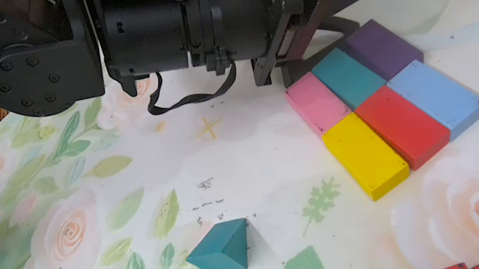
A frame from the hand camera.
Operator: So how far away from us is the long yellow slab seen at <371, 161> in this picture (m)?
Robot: 0.241 m
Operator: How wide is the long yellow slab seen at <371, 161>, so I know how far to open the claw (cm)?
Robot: 3.2 cm
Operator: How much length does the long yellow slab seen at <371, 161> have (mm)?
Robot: 60 mm
